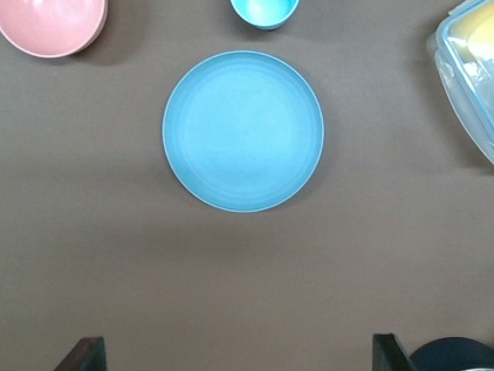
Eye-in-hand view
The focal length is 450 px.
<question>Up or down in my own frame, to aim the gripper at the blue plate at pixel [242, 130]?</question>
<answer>Up.</answer>
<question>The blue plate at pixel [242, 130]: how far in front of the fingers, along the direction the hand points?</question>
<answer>~43 centimeters.</answer>
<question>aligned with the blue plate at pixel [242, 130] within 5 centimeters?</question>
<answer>No.</answer>
